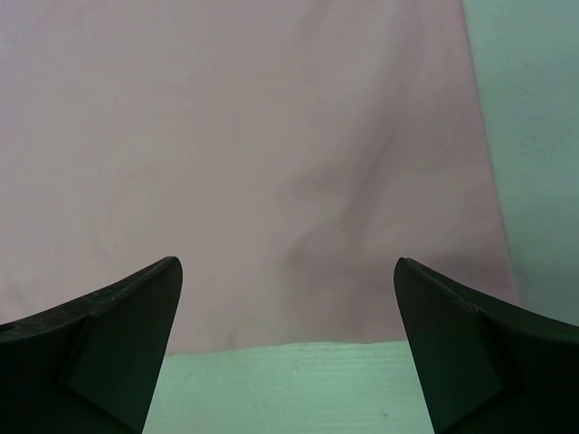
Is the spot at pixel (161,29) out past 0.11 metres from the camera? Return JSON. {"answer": true}
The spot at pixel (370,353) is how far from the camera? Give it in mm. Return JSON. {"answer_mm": 218}
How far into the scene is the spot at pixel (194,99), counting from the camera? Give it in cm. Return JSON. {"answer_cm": 26.9}
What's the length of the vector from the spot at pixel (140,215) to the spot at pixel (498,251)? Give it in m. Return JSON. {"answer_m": 0.258}
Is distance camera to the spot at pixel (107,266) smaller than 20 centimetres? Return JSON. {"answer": false}
